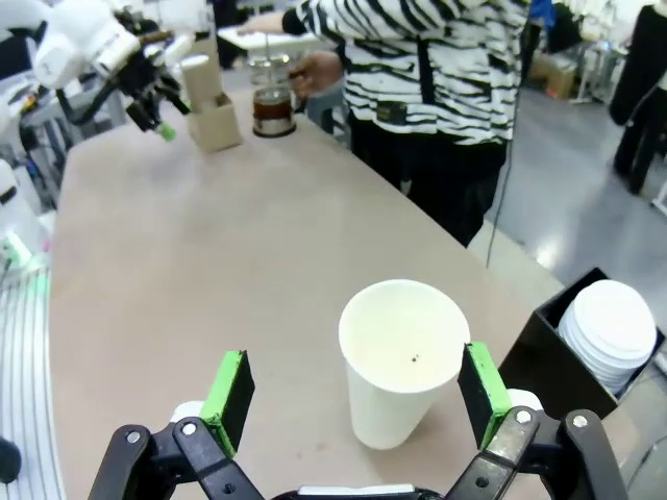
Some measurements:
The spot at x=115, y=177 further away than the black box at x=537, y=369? Yes
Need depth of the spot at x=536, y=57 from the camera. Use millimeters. Approximately 3761 mm
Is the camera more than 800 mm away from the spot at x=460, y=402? No
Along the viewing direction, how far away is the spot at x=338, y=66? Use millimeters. Approximately 739 mm
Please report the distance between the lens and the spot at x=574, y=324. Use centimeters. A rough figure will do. Approximately 27 cm
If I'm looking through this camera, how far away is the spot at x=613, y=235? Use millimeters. Approximately 1860 mm
